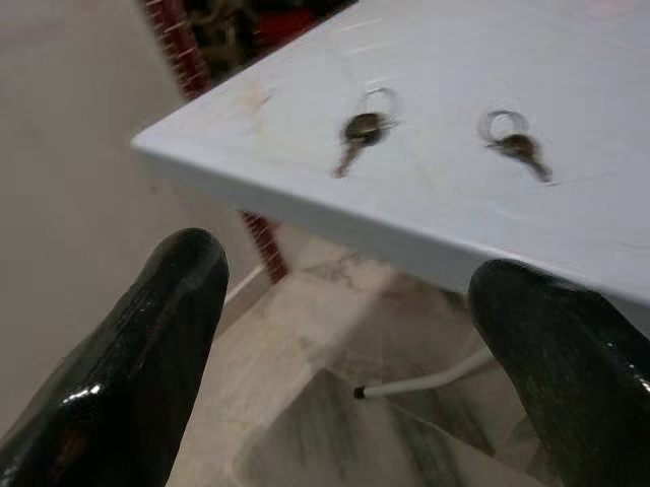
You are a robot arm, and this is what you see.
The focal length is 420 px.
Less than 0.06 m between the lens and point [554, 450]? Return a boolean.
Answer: false
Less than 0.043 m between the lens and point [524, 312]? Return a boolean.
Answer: false
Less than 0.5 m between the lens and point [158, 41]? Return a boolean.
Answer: false
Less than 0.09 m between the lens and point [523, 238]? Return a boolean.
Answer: false
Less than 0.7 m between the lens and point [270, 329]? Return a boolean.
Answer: false
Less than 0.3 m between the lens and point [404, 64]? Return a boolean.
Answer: false
